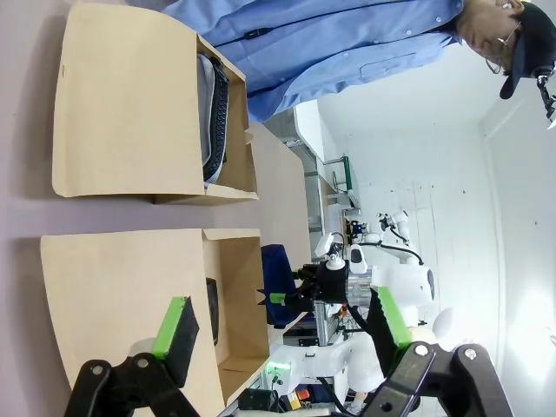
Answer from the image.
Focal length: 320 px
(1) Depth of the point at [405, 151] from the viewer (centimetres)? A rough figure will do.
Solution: 324 centimetres
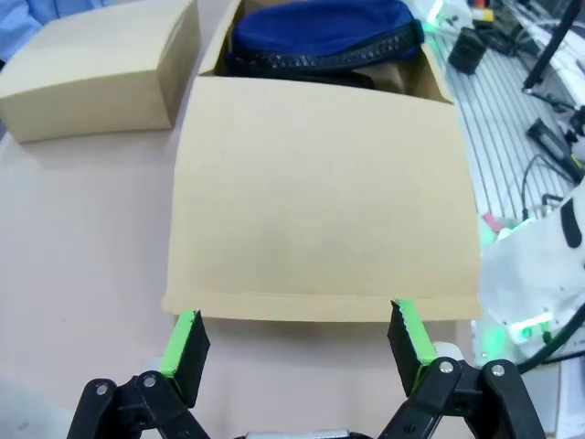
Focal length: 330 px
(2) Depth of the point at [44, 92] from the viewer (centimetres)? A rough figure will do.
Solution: 26 centimetres
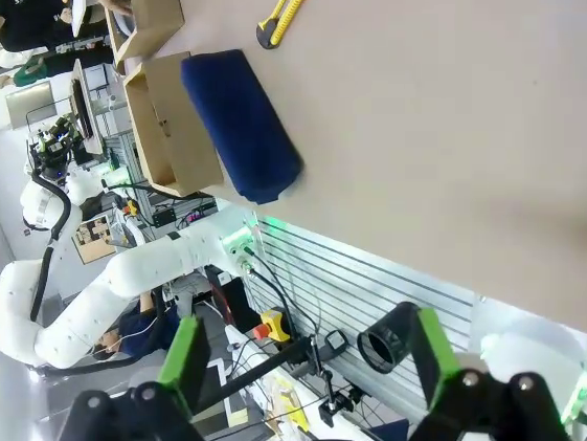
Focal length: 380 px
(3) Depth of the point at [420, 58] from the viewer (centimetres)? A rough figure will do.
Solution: 27 centimetres
